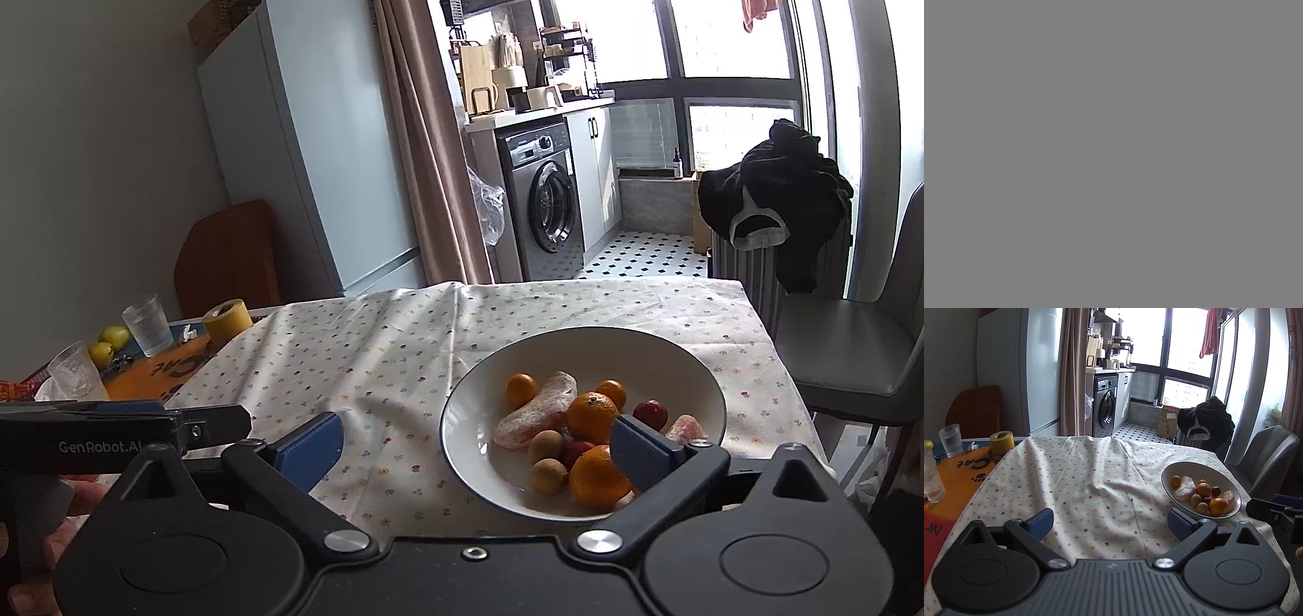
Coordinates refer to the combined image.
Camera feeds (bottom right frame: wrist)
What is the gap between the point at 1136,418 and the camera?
294.2 cm

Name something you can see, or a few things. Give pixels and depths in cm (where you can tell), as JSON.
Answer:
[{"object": "clear glass tumbler", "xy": [951, 440]}, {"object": "bare floral tablecloth", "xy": [1088, 479], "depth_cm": 42.7}]

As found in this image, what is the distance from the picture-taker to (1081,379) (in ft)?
4.179

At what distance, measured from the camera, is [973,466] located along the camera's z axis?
0.431 meters

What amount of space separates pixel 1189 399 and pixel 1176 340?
0.968 metres

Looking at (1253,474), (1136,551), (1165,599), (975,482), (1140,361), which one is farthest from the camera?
(1140,361)

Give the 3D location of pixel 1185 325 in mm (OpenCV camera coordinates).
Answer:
(1081, -2047, 2024)

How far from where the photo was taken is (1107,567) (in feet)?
0.186

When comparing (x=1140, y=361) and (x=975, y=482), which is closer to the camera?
(x=975, y=482)

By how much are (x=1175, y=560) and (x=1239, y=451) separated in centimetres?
149.1

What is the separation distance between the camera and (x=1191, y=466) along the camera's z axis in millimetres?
466

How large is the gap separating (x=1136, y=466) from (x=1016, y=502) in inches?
12.77

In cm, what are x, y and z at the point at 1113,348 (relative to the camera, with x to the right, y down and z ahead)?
(0.3, -180.7, 252.4)

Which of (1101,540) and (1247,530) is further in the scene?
(1101,540)

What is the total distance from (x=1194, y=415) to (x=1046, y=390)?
41.41 inches

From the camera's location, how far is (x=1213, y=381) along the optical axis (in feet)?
7.478

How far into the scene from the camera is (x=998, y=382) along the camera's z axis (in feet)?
2.969

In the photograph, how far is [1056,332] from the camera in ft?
3.046
